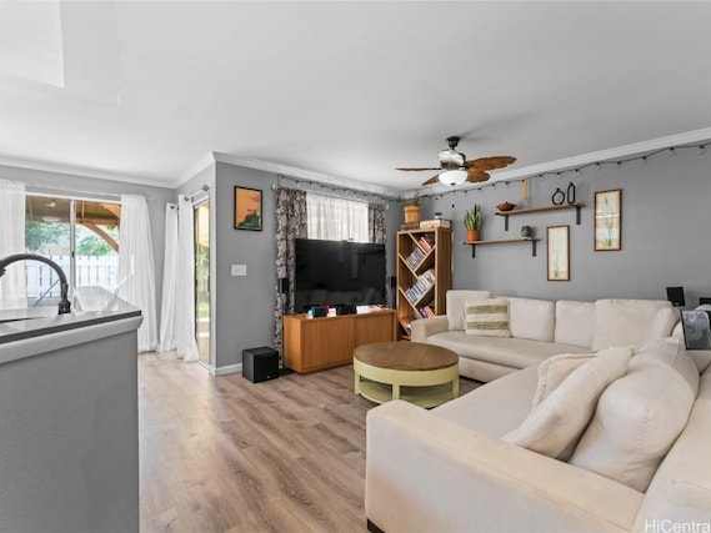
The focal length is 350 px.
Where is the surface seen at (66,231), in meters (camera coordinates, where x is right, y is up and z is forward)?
(-3.74, 0.45, 4.43)

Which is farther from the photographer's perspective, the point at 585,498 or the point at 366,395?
the point at 366,395

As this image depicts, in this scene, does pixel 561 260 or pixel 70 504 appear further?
pixel 561 260

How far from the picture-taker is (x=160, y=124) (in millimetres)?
2992

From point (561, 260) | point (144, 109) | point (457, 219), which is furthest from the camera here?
point (457, 219)

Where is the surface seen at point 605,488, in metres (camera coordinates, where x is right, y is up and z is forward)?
(0.69, -0.61, 0.98)

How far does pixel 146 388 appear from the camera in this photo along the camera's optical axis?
3.46 m

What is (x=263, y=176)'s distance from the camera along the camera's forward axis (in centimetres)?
418

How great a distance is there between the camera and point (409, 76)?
7.51 feet

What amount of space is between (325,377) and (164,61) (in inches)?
123

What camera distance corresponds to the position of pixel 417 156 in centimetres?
391

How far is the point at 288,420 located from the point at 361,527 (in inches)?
49.0

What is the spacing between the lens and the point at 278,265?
427cm

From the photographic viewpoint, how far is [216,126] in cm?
307

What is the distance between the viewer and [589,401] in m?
1.20

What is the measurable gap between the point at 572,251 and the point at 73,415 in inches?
176

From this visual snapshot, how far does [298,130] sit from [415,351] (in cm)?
227

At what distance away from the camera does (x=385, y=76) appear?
2.28 m

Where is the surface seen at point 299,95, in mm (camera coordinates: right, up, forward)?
(-410, 1238, 2520)

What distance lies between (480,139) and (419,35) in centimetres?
171

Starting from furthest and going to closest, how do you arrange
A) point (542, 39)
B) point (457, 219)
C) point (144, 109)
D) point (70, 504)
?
point (457, 219)
point (144, 109)
point (542, 39)
point (70, 504)

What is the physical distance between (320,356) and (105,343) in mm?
3091

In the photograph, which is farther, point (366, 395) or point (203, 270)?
point (203, 270)
